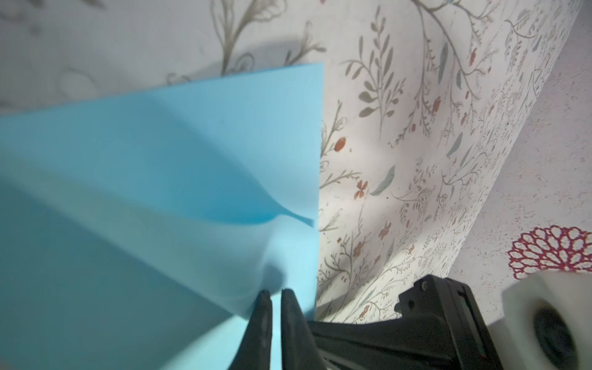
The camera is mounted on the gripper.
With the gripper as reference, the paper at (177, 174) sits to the left.
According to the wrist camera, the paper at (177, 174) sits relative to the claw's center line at 0.064 meters up.
